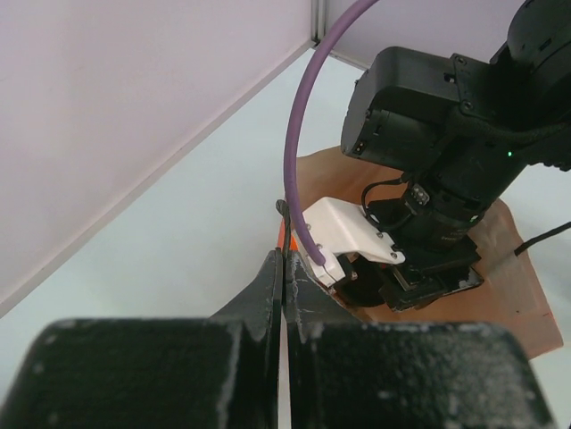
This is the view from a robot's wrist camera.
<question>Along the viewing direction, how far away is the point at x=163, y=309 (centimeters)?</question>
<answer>approximately 51.9 centimeters</answer>
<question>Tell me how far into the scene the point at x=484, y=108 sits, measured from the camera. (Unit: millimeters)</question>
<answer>approximately 190 millimeters</answer>
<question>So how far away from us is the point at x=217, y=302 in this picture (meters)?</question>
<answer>approximately 0.521 meters</answer>
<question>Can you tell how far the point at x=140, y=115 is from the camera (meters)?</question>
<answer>approximately 0.574 meters</answer>
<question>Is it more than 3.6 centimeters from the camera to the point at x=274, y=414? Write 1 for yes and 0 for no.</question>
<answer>1</answer>
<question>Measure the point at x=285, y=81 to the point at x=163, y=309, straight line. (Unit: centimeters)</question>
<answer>approximately 52.9 centimeters</answer>
